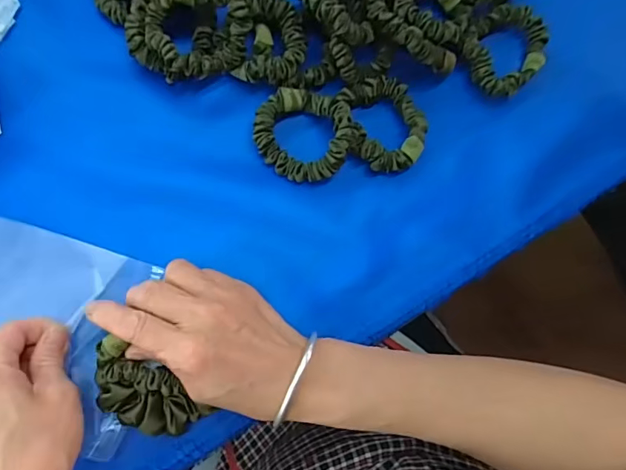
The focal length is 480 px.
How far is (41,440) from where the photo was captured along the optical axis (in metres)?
0.223

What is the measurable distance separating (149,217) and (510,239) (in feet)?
0.852

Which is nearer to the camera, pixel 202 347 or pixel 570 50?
pixel 202 347

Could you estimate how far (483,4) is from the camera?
383 mm

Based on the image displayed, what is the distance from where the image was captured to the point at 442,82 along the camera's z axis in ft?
1.261

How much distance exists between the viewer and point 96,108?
1.116ft

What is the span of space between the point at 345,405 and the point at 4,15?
0.356m

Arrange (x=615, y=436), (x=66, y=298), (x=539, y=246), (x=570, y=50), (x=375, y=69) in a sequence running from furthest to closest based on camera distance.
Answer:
(x=539, y=246)
(x=570, y=50)
(x=375, y=69)
(x=66, y=298)
(x=615, y=436)

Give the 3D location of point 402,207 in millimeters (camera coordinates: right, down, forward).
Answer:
(62, -17, 358)

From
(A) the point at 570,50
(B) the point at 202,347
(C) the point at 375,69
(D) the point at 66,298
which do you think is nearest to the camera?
(B) the point at 202,347

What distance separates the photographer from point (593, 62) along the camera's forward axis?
16.21 inches

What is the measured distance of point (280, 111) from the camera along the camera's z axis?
343 mm

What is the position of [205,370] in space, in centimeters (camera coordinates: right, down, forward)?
(-5.9, 7.4, 24.6)

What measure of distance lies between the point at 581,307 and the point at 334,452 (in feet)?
1.561

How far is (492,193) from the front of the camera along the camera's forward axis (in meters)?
0.370

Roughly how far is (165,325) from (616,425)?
26.4 centimetres

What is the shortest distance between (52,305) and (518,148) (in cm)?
35.4

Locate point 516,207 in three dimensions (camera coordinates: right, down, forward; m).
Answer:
(0.144, -0.017, 0.366)

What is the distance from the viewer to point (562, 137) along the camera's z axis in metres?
0.383

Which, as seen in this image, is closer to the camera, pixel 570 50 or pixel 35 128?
pixel 35 128

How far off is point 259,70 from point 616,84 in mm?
276

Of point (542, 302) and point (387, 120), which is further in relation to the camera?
point (542, 302)

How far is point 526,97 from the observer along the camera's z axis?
1.290 ft
